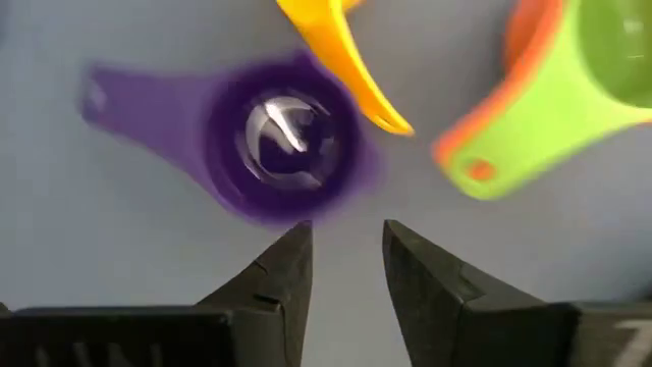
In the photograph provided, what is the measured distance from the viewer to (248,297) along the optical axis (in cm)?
6.1

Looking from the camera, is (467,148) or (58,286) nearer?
(467,148)

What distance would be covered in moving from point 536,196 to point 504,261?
0.046m

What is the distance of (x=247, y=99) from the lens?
0.195 metres

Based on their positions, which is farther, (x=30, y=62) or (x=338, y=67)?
(x=30, y=62)

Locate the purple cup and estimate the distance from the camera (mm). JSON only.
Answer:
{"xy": [280, 143], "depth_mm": 199}

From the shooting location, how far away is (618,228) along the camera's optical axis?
8.34 inches

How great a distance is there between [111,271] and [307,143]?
0.517 ft

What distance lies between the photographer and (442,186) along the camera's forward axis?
20.8cm

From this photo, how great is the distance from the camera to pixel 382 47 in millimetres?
193

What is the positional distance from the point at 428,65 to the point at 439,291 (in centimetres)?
15.9

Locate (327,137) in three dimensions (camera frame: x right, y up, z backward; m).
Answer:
(0.002, 0.028, -0.196)

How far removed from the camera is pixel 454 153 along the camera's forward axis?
0.161 metres

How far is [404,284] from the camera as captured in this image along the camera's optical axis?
0.292 ft

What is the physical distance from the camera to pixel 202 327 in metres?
0.035

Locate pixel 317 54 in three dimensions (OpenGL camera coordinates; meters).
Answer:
(-0.004, 0.066, -0.170)

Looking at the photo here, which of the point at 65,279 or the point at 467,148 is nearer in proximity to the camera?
the point at 467,148

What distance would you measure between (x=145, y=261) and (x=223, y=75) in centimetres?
13.1
